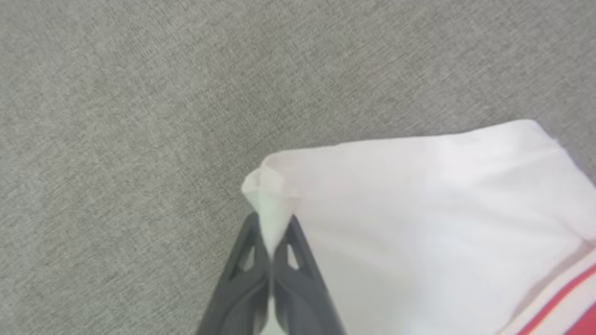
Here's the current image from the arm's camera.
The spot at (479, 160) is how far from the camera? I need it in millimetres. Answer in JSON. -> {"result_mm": 146}
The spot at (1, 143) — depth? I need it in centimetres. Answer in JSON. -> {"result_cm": 15.5}
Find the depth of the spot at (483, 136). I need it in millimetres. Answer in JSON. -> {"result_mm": 149}
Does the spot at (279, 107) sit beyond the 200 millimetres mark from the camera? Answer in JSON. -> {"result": false}
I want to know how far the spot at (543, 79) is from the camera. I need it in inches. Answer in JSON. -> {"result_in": 6.1}
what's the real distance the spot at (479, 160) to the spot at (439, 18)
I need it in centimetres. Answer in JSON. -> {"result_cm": 6.2}
